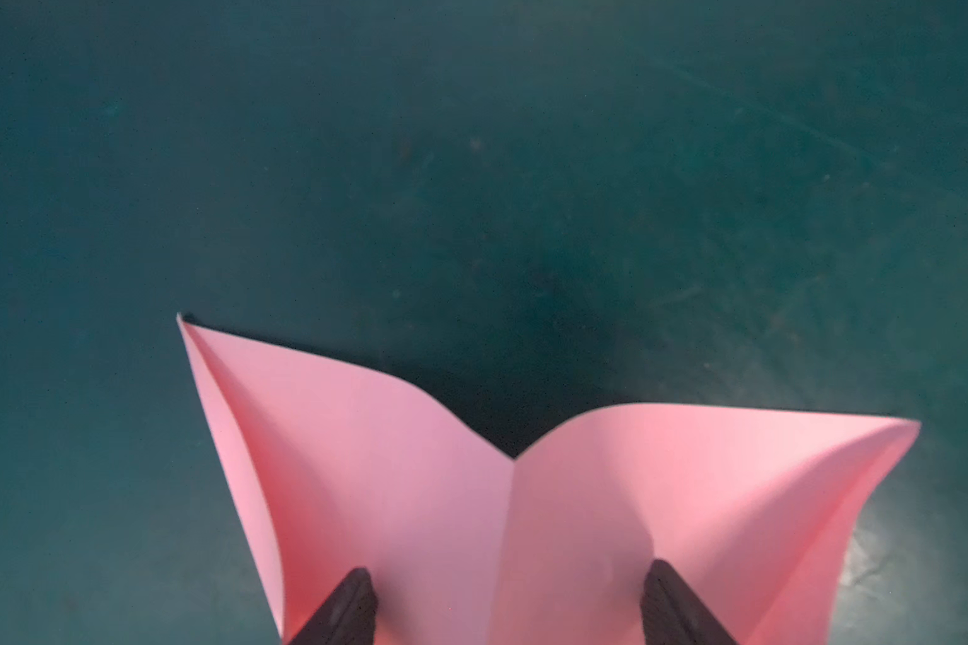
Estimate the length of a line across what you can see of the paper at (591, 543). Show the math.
Physical size ≈ 14.1 cm
Edge pixels: (231, 493), (837, 578)
Size in pixels = √((837 - 231)² + (578 - 493)²) = 612 px
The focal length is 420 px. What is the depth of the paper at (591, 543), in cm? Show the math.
Depth = focal length · physical size / size in pixels = 420 · 14.1 / 612 = 9.7 cm
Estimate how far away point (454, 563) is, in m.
0.094
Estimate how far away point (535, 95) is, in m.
0.090
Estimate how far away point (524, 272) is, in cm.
9.4
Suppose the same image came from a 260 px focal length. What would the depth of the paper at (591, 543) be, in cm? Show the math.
Depth = focal length · physical size / size in pixels = 260 · 14.1 / 612 = 6.0 cm
